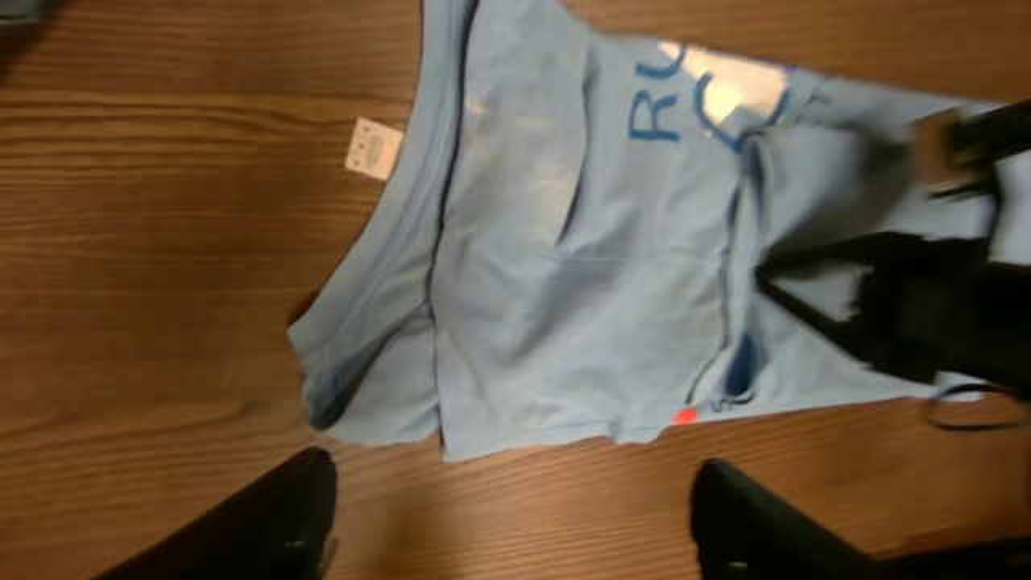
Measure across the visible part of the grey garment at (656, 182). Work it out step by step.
Actual span ≈ 23.2 cm
Edges: (595, 435), (690, 45)
Span in pixels = √((690 - 595)² + (435 - 45)²) = 401 px
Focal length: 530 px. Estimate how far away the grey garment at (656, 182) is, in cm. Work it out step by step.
Distance = focal length · actual span / span in pixels = 530 · 23.2 / 401 = 30.7 cm
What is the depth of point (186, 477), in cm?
30.2
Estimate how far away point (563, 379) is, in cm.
30.9
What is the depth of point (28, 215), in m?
0.247
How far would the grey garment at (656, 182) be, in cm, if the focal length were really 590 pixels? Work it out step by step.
Distance = focal length · actual span / span in pixels = 590 · 23.2 / 401 = 34.1 cm
